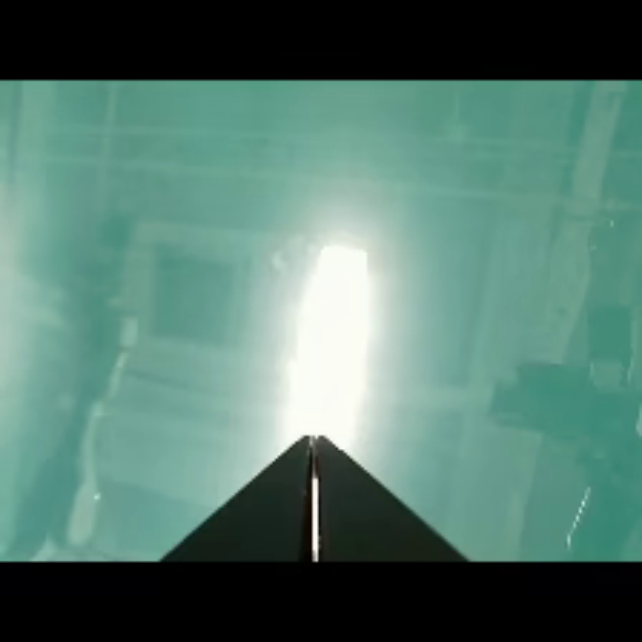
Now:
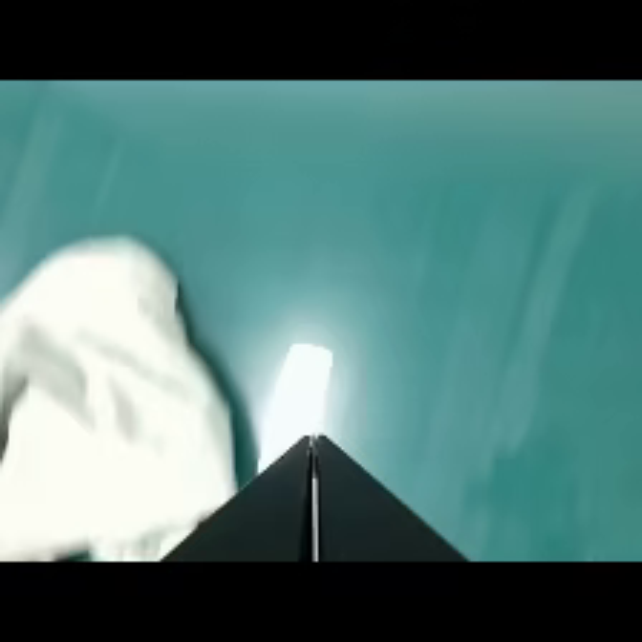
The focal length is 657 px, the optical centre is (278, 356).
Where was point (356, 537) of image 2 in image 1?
on the gripper
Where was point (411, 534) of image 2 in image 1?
on the gripper
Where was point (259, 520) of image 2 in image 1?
on the gripper
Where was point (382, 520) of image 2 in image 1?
on the gripper
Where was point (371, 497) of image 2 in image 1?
on the gripper
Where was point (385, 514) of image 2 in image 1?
on the gripper
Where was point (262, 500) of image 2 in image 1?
on the gripper
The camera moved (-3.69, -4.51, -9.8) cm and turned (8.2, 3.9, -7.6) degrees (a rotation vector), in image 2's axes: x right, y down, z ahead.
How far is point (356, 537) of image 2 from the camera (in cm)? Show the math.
In image 1: it moves with the camera, so can't triangulate
Estimated depth ≈ 11.0 cm
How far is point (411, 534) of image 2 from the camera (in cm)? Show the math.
In image 1: it moves with the camera, so can't triangulate
Estimated depth ≈ 11.1 cm
